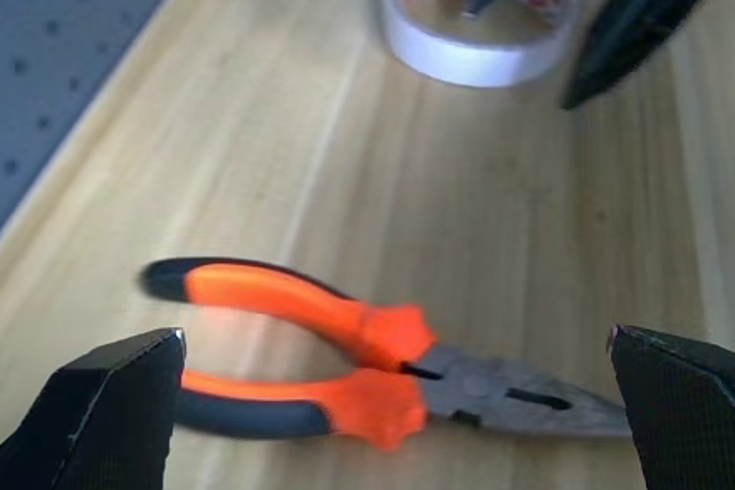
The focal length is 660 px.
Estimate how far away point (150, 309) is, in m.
0.204
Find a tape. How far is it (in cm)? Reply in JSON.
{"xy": [480, 12], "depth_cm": 28.6}
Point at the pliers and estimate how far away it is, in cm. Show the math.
Position in the image: (380, 371)
Edge pixels: (378, 447), (389, 305)
Size in the image = √((389 - 378)² + (447 - 305)²) = 142 px
Actual size ≈ 3.9 cm
Distance from the camera = focal length × actual size / size in the image = 660 × 3.9 / 142 = 18.1 cm
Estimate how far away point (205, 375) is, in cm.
17.9
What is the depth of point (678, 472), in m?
0.082
